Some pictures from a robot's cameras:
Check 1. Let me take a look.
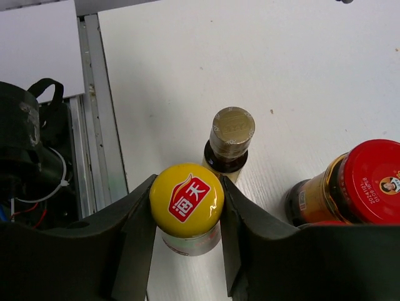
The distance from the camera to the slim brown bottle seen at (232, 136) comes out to 15.5 centimeters.
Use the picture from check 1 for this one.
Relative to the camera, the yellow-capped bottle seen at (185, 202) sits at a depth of 10.3 centimeters.
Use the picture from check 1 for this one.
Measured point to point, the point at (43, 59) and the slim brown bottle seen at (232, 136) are 34.5 centimeters apart.
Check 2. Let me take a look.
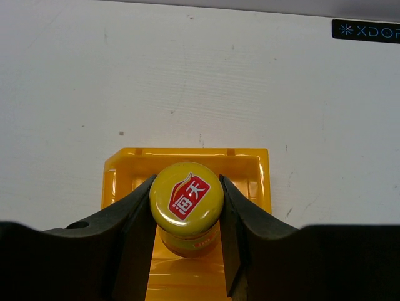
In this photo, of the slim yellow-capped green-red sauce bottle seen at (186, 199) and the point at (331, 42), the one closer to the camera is the slim yellow-capped green-red sauce bottle seen at (186, 199).
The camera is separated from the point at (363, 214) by 28.5 centimeters.
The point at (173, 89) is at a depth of 34.2 centimeters.
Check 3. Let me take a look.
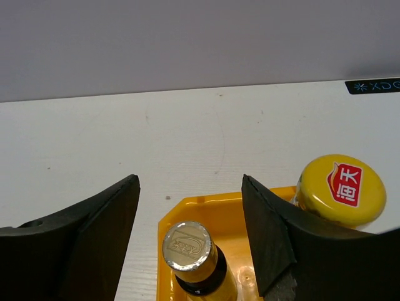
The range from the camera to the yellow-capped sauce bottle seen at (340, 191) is 9.6 centimeters.
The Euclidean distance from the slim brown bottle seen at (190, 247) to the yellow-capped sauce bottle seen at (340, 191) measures 7.8 centimeters.
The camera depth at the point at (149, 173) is 35.1 centimeters.
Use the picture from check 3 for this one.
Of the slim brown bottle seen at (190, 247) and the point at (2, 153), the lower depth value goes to the slim brown bottle seen at (190, 247).
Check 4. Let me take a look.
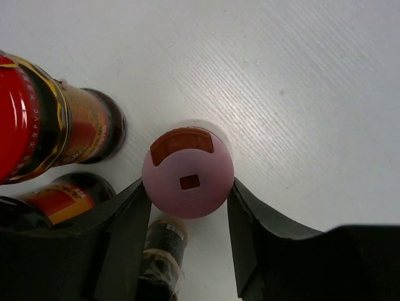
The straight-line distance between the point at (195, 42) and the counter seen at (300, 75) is 10.1 centimeters.
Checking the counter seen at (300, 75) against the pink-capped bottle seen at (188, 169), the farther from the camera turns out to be the counter.
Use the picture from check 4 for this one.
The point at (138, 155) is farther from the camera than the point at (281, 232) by 16.6 centimeters.
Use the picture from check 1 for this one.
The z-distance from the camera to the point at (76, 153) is 30.7 centimeters.
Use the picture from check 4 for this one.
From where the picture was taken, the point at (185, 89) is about 22.8 centimeters away.
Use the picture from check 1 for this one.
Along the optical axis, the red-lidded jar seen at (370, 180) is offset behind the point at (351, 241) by 13.0 centimeters.
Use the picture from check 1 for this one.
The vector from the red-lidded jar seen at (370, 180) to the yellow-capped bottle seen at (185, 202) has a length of 13.4 centimeters.
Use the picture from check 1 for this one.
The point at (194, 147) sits 31.5 centimeters from the camera.
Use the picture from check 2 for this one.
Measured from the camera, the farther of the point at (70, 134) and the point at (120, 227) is the point at (70, 134).
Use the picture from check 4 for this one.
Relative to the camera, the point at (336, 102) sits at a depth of 22.6 centimeters.
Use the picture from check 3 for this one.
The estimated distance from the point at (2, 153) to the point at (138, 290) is 34.6 centimeters.
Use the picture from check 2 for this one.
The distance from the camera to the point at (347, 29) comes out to 35.3 centimeters.
